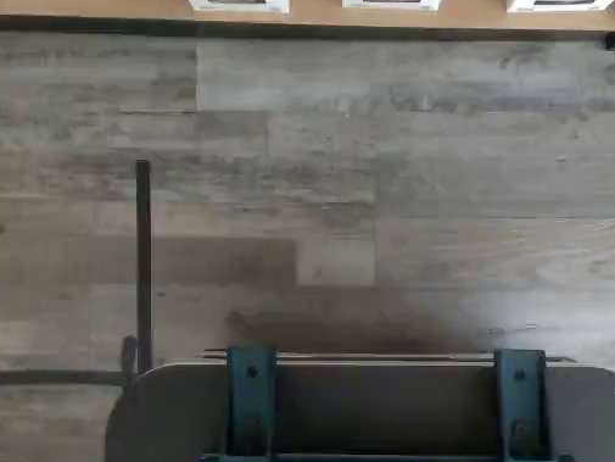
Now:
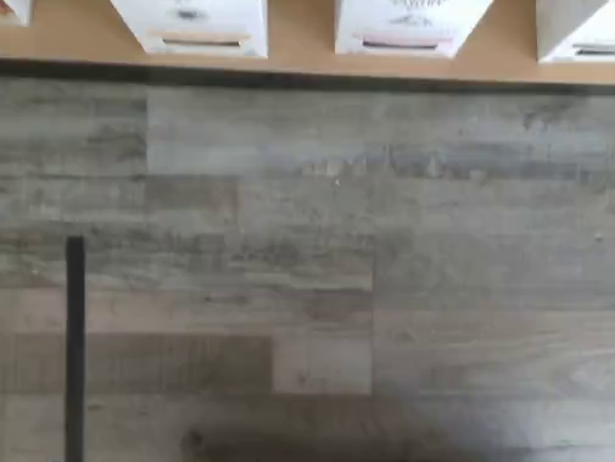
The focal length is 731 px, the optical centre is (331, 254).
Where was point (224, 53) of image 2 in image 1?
[255, 9]
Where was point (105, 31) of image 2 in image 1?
out of view
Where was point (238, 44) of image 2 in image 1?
[264, 1]
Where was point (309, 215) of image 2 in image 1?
[325, 142]
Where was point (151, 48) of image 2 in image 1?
[199, 6]
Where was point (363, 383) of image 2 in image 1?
[368, 277]
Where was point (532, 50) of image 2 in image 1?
[502, 2]
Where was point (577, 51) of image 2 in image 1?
[534, 2]
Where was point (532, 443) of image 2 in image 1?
[504, 325]
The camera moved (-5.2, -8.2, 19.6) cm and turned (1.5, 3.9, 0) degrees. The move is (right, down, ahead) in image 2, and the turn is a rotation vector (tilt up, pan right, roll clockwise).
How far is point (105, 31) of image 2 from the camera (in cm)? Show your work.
In image 1: out of view, so can't triangulate
Depth ≈ 72.3 cm
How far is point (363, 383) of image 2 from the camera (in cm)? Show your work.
In image 1: (368, 277)
Lens distortion: small
Without the rotation = (368, 277) rotated by (-1.5, -3.9, 0) degrees = (318, 296)
Shift in y = 296 - 383 = -87 px
Pixels from centre = 296 - 254 = 42 px
Depth = (focal length * move down - pixels from centre * move ahead) / shift = (731 * (-8.2) - 42 * 19.6) / (-87) = (-5994.2 - 823.2) / (-87) = -6817.4 / (-87) = 78.4 cm
